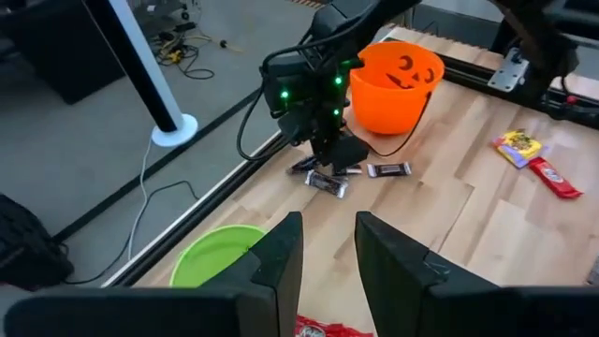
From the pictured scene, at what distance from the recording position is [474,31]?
244.8 cm

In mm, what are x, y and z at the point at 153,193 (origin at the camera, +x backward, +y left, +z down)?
(-1708, 844, 123)

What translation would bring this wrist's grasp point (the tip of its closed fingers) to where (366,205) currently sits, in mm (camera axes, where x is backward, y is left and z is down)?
(-441, -106, 42)

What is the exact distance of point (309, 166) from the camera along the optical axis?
0.609 metres

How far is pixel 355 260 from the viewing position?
1.601ft

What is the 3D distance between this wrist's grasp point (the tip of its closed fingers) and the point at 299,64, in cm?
36.0

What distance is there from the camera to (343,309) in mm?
444

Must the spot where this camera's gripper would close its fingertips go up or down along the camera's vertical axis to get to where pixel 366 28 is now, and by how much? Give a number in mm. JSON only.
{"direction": "up", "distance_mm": 211}

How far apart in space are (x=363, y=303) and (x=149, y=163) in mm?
1770

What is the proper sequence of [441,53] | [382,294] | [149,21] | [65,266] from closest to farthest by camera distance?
[382,294] → [441,53] → [65,266] → [149,21]

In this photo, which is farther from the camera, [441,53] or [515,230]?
[441,53]

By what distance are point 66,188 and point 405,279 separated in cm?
224.9

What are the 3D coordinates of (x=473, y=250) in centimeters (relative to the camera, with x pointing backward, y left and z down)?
(-48.2, -27.4, 12.6)

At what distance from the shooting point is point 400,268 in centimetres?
6.7

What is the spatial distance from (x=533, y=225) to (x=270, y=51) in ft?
7.987

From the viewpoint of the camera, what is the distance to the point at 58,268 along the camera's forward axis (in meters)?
1.355

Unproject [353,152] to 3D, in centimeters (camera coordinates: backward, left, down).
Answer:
(-49.7, -8.4, -3.2)

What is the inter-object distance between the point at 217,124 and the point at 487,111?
1682mm

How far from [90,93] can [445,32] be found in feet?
9.702

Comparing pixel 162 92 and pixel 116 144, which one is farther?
pixel 116 144

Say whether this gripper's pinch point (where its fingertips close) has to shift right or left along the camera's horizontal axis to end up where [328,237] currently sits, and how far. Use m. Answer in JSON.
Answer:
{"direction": "right", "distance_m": 0.034}

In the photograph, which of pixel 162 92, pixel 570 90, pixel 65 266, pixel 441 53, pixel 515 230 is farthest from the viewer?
pixel 162 92

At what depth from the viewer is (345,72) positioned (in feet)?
1.482

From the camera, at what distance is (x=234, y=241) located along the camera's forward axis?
43.3 centimetres

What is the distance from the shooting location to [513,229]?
49.8 cm

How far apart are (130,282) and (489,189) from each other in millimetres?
642

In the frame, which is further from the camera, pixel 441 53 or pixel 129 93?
pixel 129 93
